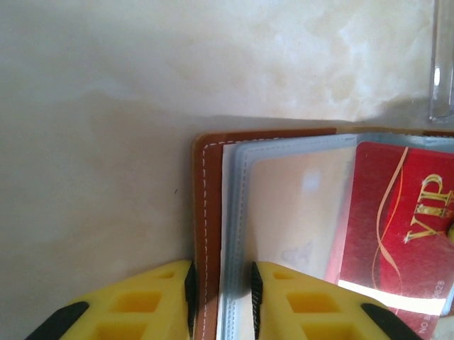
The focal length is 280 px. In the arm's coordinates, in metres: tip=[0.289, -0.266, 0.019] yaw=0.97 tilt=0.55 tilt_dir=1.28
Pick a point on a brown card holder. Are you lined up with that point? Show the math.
Brown card holder: at (207, 213)
Spot straight below the gripper: (224, 274)
Error right in the picture: about -0.006 m
Error up in the picture: about 0.023 m
Picture right, in the arm's axes = (cos(yaw), sin(yaw)) = (cos(0.97), sin(0.97)) = (0.565, 0.825)
Picture up, in the arm's axes = (-sin(yaw), cos(yaw)) = (-0.825, 0.565)
Move = error right * picture right + error up * picture up = -0.006 * (0.565, 0.825) + 0.023 * (-0.825, 0.565) = (-0.022, 0.008) m
Target = tip + move = (0.289, -0.266) + (-0.022, 0.008) = (0.267, -0.258) m
Distance to move = sqrt((-0.022)^2 + 0.008^2) = 0.023 m
Lined up (within 0.02 m)? 0.023 >= 0.02, so no
